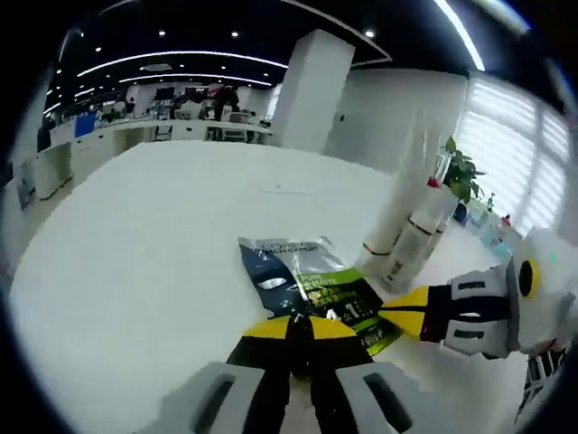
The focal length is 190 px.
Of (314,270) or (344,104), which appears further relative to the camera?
(344,104)

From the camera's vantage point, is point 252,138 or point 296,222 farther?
point 252,138

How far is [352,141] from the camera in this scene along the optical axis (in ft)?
9.401

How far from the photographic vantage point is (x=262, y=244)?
0.207m

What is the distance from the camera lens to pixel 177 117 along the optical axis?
2.294 metres

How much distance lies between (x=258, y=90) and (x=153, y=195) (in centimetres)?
583.3

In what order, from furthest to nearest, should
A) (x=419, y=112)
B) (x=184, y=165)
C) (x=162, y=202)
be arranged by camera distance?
(x=184, y=165) > (x=162, y=202) > (x=419, y=112)

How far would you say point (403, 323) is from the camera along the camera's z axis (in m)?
0.128

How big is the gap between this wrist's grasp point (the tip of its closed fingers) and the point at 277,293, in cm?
3.2

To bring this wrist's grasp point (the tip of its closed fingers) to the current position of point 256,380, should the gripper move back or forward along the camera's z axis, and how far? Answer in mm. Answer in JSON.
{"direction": "back", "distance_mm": 74}

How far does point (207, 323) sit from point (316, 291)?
0.311 ft

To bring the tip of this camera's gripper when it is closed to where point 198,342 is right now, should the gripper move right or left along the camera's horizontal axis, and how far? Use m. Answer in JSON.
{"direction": "left", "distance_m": 0.065}

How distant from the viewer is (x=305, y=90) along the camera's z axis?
2.069 meters

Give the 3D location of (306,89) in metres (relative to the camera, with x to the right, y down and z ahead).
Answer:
(0.121, -1.865, 2.064)

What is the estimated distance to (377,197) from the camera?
53.6 cm

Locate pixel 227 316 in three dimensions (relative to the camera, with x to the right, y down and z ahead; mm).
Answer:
(-53, 65, 125)

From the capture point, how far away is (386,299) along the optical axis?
0.594 feet

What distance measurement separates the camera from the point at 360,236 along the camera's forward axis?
0.949 feet

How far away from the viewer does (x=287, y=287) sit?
15.9 centimetres

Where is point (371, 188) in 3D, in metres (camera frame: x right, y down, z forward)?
(0.254, -0.140, 0.611)

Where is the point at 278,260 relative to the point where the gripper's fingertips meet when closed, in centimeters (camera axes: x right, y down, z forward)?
(-1.6, -2.0, 6.0)

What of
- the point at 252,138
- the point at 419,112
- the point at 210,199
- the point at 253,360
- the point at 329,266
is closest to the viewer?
the point at 253,360

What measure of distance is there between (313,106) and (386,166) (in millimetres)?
1329

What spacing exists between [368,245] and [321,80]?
9.106ft

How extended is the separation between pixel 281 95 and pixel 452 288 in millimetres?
3163

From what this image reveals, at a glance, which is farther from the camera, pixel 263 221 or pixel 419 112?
pixel 263 221

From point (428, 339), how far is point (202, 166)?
19.80 inches
